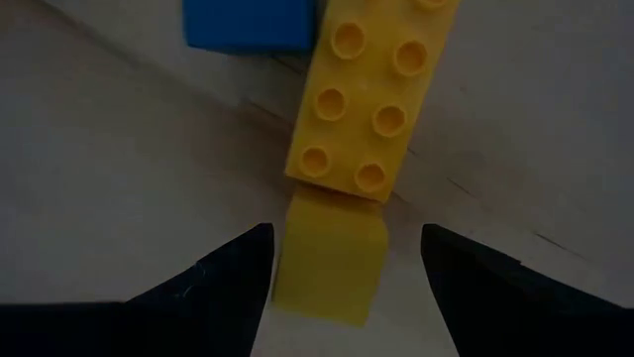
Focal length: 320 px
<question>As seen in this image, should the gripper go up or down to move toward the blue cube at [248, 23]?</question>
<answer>Up</answer>
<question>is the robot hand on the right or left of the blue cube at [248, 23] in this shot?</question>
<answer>Right</answer>
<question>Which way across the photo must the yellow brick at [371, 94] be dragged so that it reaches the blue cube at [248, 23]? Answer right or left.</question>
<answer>Left</answer>
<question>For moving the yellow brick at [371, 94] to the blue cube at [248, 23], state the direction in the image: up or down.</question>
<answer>Up</answer>
